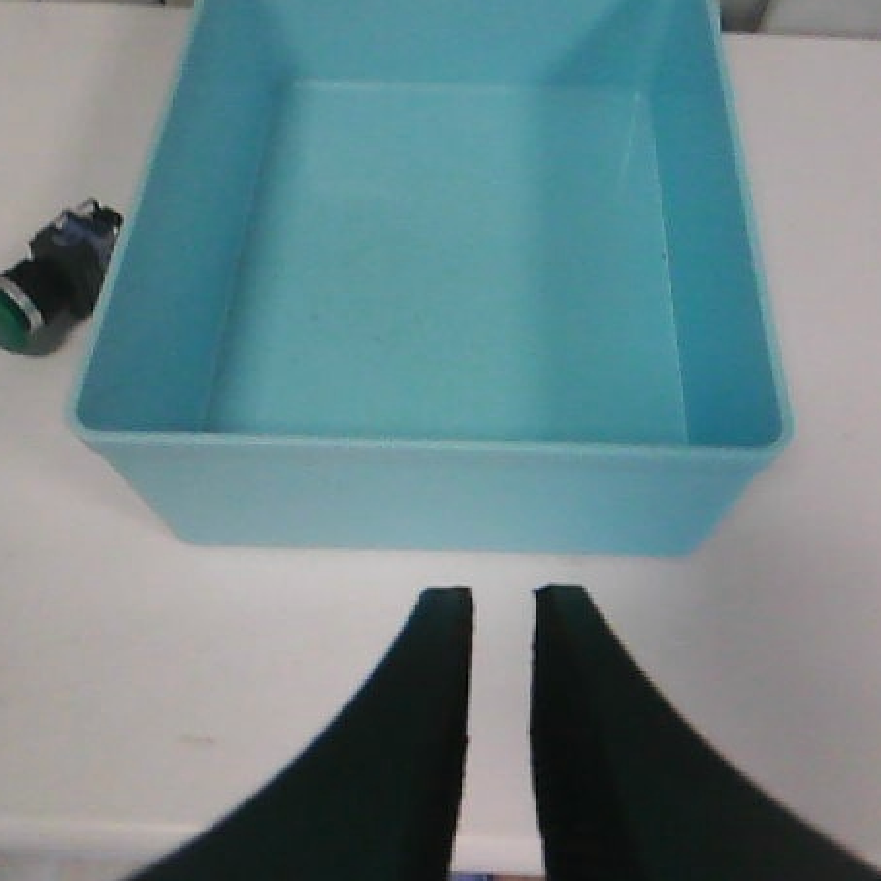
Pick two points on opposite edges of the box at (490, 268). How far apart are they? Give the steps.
Real span ≈ 23.4 cm
Edge pixels: (113, 268), (757, 268)
Span in the image = 757 - 113 = 644 px
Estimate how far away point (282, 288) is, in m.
0.465
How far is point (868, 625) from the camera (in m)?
0.391
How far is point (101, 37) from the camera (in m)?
0.559
